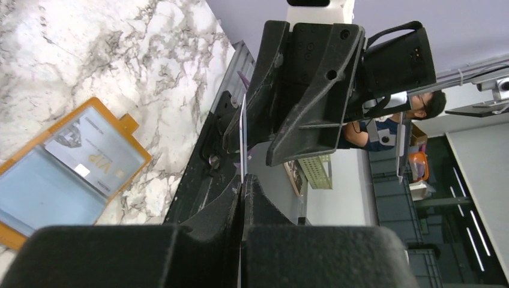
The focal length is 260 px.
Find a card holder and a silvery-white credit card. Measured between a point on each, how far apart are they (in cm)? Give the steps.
Card holder: at (71, 169), depth ≈ 27.3 cm
Silvery-white credit card: at (87, 144), depth ≈ 28.4 cm
Gap in the image plane ≈ 2.9 cm
Depth gap = 28.4 - 27.3 = 1.1 cm
Straight-line distance = √(gap in the image plane² + depth gap²) = √(2.9² + 1.1²) = 3.1 cm
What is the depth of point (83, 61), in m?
0.32
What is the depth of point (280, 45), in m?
0.21
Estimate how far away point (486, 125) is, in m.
2.68
